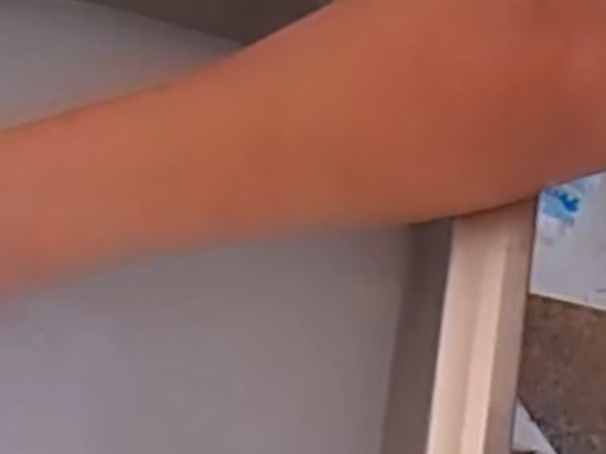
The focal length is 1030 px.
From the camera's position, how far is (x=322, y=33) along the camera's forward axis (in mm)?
336

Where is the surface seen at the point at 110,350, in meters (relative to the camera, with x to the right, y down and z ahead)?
(-0.075, 0.048, 0.400)

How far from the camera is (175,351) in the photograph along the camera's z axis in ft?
1.33

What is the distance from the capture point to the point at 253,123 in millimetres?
334

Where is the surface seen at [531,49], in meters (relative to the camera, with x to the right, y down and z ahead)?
(0.068, -0.054, 0.313)

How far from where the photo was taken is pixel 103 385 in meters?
0.40

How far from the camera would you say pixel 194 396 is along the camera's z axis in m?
0.41

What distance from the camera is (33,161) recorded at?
1.144ft

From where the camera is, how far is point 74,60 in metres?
0.45

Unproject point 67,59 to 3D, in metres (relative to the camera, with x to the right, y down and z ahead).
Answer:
(-0.106, -0.076, 0.454)

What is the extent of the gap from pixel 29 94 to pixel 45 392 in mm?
147

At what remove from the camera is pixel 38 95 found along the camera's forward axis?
46.4 cm

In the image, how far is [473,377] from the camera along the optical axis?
35.2 cm
